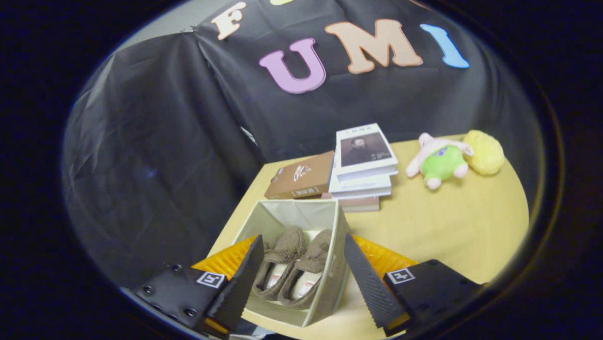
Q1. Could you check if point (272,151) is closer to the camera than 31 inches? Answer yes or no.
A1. no

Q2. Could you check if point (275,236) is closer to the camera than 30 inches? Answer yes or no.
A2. yes

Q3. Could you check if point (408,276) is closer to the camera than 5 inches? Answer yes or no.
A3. yes

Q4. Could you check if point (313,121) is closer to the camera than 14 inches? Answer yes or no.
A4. no

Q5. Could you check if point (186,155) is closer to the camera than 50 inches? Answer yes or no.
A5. yes

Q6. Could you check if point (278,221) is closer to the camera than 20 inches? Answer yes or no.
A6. yes

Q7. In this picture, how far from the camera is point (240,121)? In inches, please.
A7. 37.2 inches

